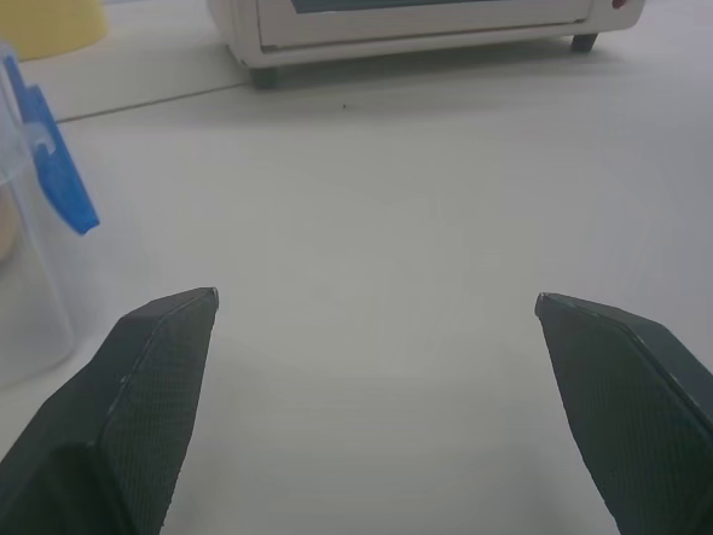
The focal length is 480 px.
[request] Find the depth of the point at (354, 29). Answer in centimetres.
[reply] 28.1 cm
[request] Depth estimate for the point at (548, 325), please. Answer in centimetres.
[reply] 9.8 cm
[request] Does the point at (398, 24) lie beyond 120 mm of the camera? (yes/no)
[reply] Yes
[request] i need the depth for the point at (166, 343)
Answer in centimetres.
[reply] 7.3 cm
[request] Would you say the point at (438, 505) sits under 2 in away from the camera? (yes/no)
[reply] No
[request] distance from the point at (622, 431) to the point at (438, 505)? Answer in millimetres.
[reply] 45 mm
